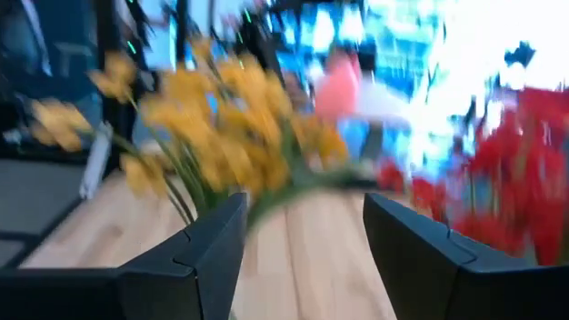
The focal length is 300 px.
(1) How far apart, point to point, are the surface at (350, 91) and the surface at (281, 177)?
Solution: 8.1 cm.
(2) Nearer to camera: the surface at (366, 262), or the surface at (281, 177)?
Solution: The surface at (281, 177).
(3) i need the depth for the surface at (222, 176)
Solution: 19.7 cm.
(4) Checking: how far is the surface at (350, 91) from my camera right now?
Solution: 19.9 cm.
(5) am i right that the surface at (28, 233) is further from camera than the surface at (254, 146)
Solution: Yes.
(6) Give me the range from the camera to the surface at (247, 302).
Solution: 40.1 cm.
